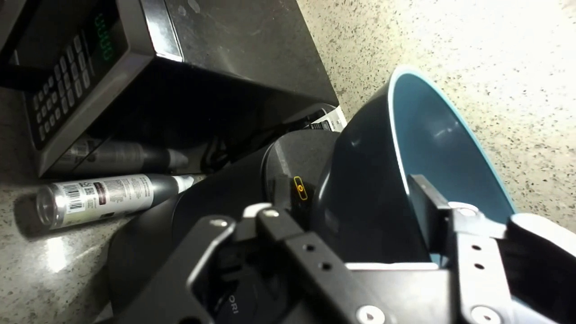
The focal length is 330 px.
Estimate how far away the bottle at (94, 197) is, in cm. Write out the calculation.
Physical span ~ 21.7 cm
Endpoints: (36, 210), (196, 176)
Apparent span = sqrt((196 - 36)**2 + (210 - 176)**2) = 164 px
Distance = focal length * physical span / apparent span = 330 * 21.7 / 164 = 43.7 cm
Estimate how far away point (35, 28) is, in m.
0.307
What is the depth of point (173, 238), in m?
0.340
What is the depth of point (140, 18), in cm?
25.8
